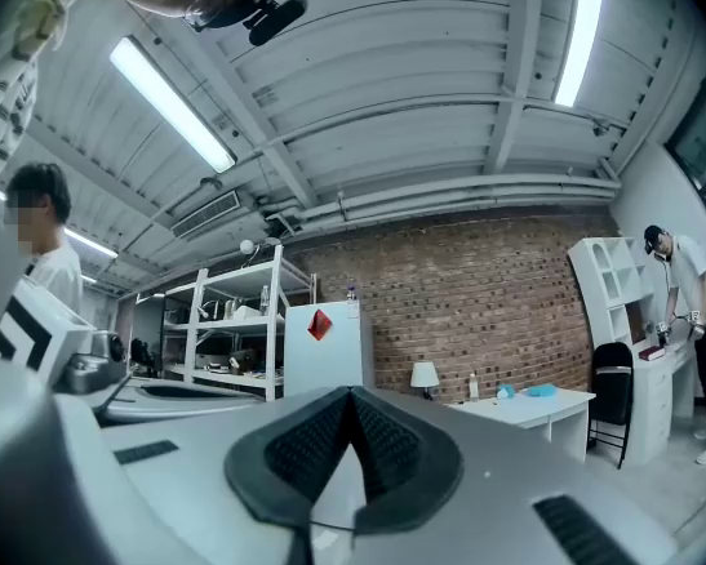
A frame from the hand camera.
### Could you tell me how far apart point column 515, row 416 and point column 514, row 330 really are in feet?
Around 2.6ft.

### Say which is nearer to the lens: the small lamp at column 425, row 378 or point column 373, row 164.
The small lamp at column 425, row 378.

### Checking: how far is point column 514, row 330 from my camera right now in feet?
Around 4.3ft.

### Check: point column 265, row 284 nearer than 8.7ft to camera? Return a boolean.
True

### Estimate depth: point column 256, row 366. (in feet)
Around 4.7ft.

